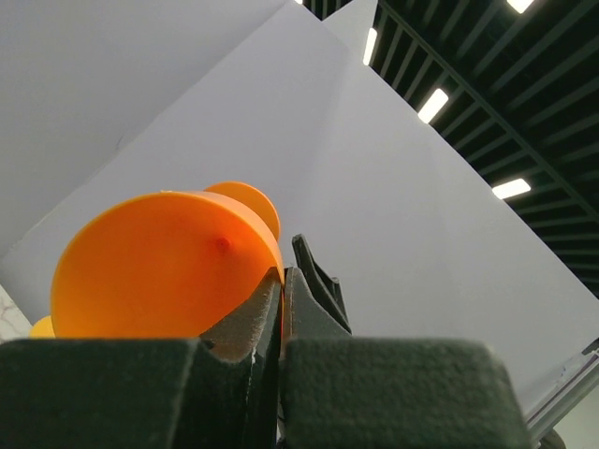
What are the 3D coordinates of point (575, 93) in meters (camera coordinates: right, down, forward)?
(1.397, -0.698, 1.859)

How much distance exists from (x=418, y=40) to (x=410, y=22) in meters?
0.130

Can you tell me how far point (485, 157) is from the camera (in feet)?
9.395

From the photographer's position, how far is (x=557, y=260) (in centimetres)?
75.3

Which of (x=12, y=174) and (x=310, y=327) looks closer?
(x=310, y=327)

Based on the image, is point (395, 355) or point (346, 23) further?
point (346, 23)

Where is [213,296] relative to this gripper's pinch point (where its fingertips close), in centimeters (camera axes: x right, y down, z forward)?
(-3.6, 1.4, 2.8)

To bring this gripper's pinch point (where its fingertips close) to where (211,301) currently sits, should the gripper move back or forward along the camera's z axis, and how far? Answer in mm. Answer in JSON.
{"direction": "forward", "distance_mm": 27}

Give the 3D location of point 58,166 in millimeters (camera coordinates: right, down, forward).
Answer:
(-507, -129, 753)

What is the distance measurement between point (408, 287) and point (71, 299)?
2.324ft

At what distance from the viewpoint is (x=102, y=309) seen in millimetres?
154

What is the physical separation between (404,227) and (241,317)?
2.382ft

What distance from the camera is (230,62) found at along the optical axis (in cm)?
83.3

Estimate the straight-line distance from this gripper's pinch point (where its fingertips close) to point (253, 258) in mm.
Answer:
29

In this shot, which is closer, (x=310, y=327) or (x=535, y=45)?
(x=310, y=327)

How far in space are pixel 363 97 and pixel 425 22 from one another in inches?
80.59

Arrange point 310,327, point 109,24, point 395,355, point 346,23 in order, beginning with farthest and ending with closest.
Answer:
point 346,23 > point 109,24 > point 310,327 > point 395,355

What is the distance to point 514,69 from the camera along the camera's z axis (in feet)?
6.776

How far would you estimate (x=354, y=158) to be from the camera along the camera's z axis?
79.7 centimetres

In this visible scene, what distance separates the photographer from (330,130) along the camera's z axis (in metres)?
0.805

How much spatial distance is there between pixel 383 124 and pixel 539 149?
2066 mm

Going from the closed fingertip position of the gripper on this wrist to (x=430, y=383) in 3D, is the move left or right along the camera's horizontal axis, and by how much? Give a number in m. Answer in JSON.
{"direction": "right", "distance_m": 0.018}

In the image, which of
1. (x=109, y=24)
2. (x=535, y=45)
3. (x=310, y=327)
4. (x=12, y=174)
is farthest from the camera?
(x=535, y=45)

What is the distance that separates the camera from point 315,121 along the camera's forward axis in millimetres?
808

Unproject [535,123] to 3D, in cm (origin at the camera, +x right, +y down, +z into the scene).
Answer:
(143.6, -64.8, 223.5)

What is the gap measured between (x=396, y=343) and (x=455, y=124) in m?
3.158

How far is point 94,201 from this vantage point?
0.844 metres
